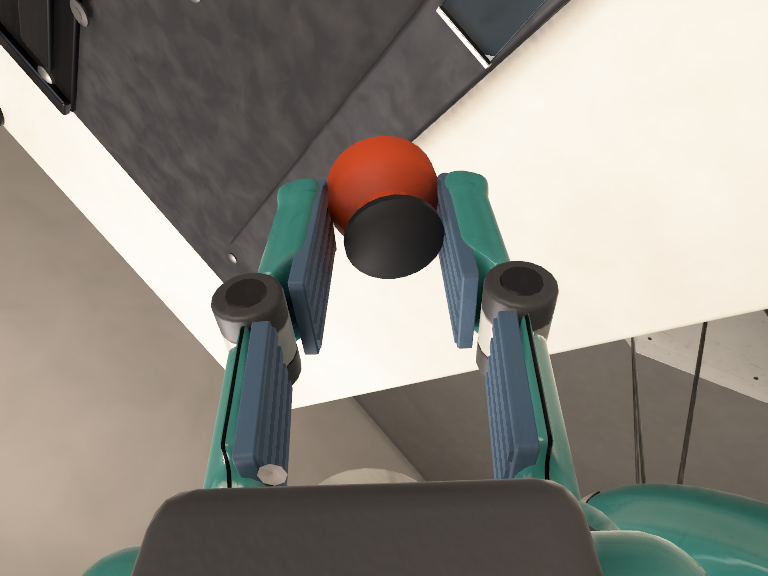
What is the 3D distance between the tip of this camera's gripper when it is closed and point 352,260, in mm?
11

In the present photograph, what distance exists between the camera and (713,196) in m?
0.391

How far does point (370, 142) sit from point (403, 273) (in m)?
0.036

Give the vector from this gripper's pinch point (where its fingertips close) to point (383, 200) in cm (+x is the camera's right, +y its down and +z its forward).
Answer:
(0.0, -0.9, -1.6)

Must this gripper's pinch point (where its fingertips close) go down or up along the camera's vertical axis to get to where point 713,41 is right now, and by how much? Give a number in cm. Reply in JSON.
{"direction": "up", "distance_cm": 15.2}

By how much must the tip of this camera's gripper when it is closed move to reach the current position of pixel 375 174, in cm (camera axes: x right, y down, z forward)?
(-0.2, -1.7, -0.6)

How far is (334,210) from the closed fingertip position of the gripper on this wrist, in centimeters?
1.6

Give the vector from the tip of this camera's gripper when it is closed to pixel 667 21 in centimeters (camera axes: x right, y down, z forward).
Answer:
(19.3, -16.9, 20.7)

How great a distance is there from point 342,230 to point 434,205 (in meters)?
0.027

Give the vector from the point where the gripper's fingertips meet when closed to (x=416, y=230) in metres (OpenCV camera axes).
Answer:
(0.008, -0.002, -0.012)

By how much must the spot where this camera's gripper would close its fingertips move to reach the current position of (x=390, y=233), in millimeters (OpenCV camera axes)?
(1, -1, -13)

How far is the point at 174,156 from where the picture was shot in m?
0.838

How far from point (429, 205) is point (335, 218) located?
0.029 meters

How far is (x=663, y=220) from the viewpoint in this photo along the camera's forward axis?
1.397 feet

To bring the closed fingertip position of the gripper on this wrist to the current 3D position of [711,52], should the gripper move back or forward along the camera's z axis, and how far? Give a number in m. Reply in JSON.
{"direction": "forward", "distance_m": 0.203}

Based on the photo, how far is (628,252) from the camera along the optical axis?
462 millimetres

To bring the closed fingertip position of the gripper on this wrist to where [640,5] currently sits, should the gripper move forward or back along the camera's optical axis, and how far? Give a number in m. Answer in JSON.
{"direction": "forward", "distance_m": 0.210}

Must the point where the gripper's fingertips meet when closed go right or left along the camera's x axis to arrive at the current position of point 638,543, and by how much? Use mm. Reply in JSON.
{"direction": "right", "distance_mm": 27}

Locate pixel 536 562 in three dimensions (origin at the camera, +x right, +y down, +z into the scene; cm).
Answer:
(1.0, 1.7, 3.2)

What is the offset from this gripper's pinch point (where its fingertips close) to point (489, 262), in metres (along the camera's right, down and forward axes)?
(0.023, 0.007, -0.027)
